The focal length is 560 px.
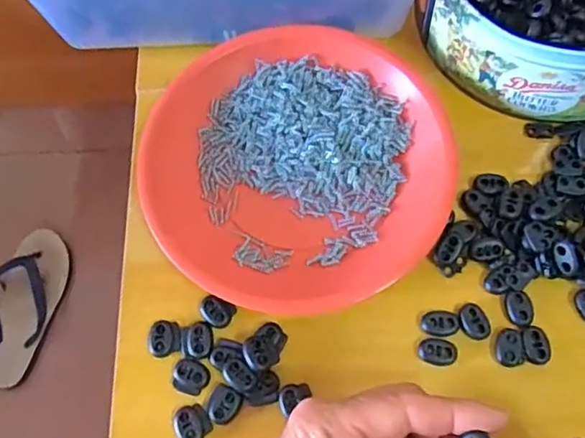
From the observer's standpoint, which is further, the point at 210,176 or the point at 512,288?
the point at 210,176

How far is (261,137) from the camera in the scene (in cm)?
37.7

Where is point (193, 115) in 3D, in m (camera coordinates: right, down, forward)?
(-0.067, -0.070, 0.381)

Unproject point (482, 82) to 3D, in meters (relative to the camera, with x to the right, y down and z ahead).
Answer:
(0.125, -0.090, 0.370)

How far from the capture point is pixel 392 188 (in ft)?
1.200

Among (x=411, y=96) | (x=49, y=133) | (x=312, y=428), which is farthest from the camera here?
(x=49, y=133)

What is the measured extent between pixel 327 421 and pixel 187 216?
0.522 ft

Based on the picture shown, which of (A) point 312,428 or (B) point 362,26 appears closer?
(A) point 312,428

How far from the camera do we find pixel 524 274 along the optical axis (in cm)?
33.9

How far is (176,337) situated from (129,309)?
0.036 meters

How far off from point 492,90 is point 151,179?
22.9cm

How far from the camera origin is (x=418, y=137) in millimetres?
367

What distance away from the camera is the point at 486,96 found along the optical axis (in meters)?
0.379

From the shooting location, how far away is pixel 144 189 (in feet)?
1.143

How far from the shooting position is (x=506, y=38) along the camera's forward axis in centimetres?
32.8

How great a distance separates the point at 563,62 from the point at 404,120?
98 millimetres

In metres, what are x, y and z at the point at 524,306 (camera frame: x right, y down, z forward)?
(0.138, 0.052, 0.334)

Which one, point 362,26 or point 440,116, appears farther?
point 362,26

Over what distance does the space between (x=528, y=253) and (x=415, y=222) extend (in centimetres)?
7.0

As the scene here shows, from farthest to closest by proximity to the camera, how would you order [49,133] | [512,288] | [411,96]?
1. [49,133]
2. [411,96]
3. [512,288]

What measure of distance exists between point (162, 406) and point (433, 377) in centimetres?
16.1

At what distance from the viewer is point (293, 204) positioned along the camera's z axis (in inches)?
14.39

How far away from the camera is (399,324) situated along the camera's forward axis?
1.130 ft
